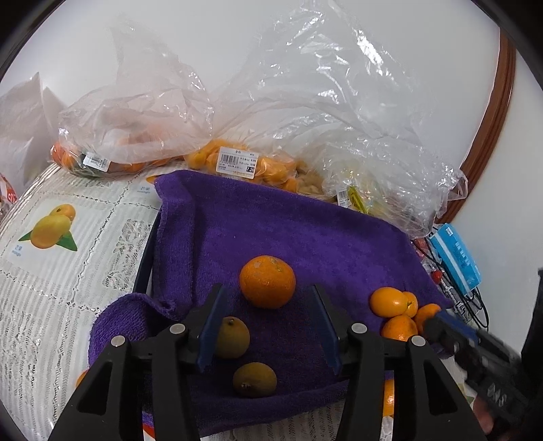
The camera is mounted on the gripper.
> will need to grip the round orange tangerine, how wide is it
(Unit: metres)
I'd say 0.042 m.
> I want the one farther from the camera, the rumpled purple terry towel or the round orange tangerine.
I'd go with the rumpled purple terry towel.
